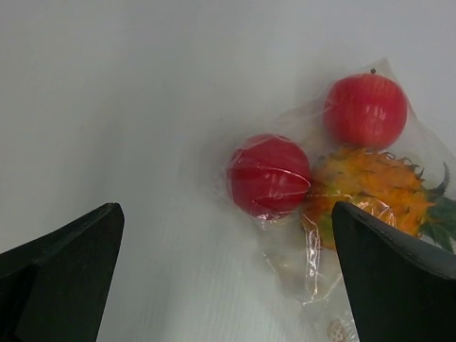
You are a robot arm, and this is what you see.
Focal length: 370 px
Prompt: A graduated filter darkens the photo progressively toward its top edge. Which of the pineapple or the red fruit at column 366, row 105 gets darkened more? Return JSON.
Response: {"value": "the red fruit"}

Prompt: In a coordinate system for this image where y increases upward, would the pineapple get a lower y value than the red fruit at column 366, row 105? Return JSON.
Response: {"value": "yes"}

Prompt: Would cropping away the left half of the photo leave the pineapple in it? Return JSON.
Response: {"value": "yes"}

